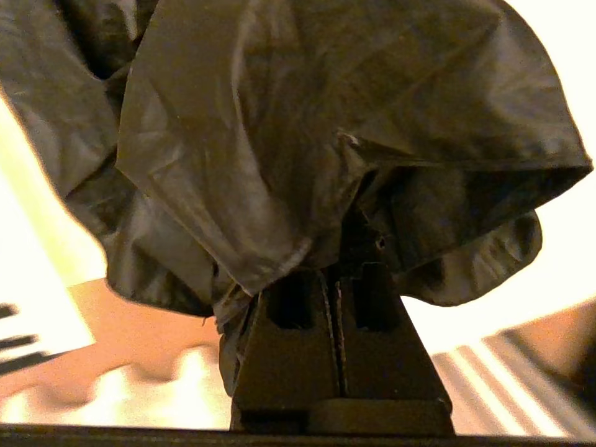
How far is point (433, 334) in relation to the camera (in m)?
0.386

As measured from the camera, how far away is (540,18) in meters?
0.256

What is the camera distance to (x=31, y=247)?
231 millimetres

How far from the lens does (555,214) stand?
36.8cm
